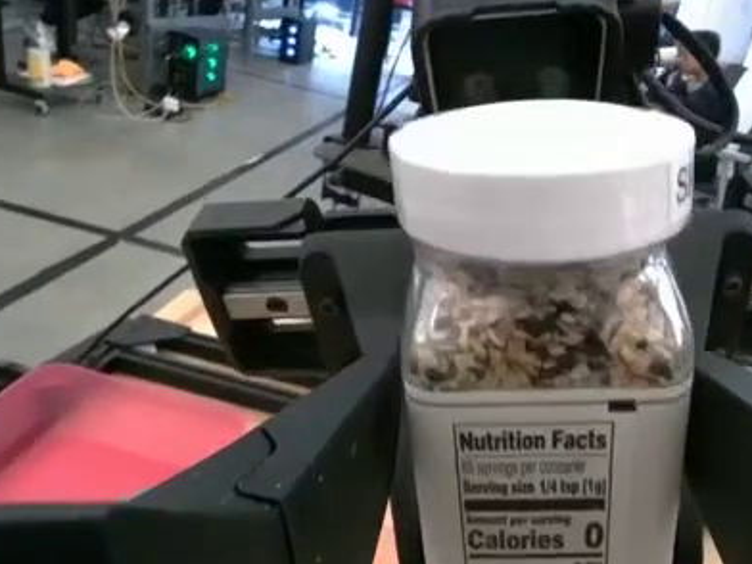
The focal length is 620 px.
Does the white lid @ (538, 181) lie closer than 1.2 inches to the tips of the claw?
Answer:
No.
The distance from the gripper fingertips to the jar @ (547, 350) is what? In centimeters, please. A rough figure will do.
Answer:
3 centimeters.
